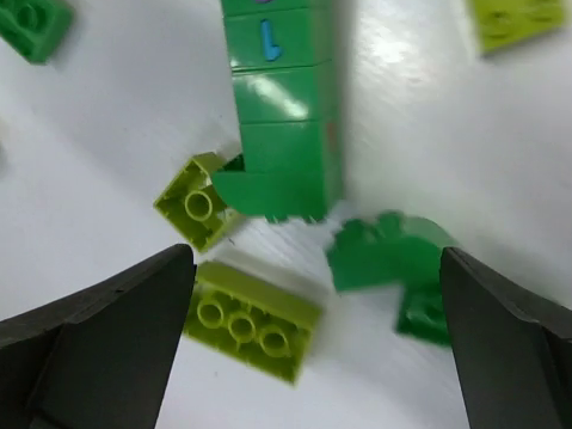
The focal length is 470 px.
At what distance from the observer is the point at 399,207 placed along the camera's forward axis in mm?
201

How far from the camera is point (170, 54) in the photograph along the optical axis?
0.220 m

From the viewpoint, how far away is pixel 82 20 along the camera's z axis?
0.231 meters

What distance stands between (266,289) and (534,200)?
4.90 inches

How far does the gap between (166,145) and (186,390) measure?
0.132m

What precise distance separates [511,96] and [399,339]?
11.8 centimetres

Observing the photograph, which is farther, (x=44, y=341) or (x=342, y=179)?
(x=342, y=179)

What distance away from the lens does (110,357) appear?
10.1 cm

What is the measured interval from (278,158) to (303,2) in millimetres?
56

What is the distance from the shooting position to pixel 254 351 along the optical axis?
0.726 feet

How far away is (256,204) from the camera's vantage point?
18.9cm

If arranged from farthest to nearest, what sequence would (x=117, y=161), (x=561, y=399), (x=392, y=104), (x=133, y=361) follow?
(x=117, y=161), (x=392, y=104), (x=133, y=361), (x=561, y=399)

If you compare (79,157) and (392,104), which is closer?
(392,104)

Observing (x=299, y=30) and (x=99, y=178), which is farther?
(x=99, y=178)

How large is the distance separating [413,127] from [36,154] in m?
0.197

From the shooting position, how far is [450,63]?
0.181 metres

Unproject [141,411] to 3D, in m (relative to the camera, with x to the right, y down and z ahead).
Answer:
(-0.034, 0.047, 0.117)

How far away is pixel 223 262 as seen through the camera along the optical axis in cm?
23.6

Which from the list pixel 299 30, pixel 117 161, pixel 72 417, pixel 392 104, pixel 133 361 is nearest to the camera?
pixel 72 417

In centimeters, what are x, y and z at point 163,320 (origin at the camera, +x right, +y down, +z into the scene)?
(-3.2, 2.8, 12.9)

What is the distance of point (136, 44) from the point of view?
225 mm

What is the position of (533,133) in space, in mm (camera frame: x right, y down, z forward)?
(98, -32, 176)

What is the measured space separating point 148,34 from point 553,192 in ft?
0.631
